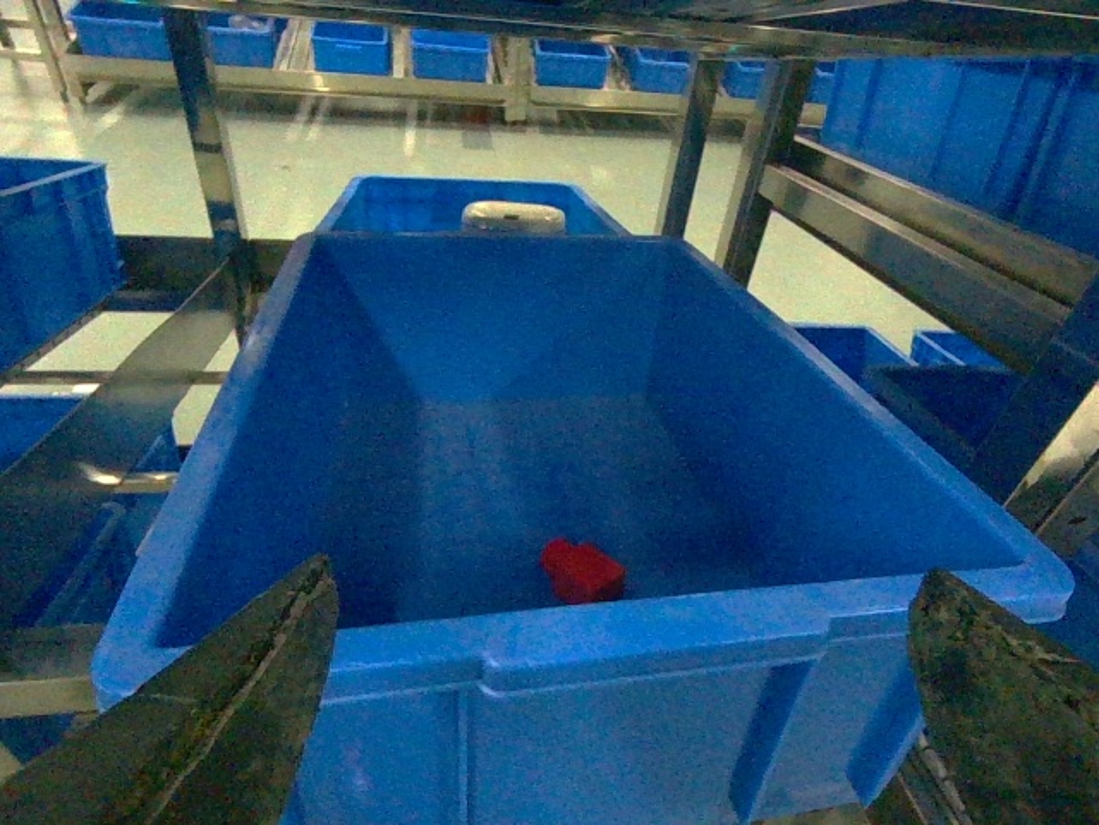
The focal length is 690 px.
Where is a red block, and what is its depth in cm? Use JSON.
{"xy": [584, 571], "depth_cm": 46.3}
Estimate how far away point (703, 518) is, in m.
0.560
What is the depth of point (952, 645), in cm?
9.1
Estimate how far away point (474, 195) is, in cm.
100.7
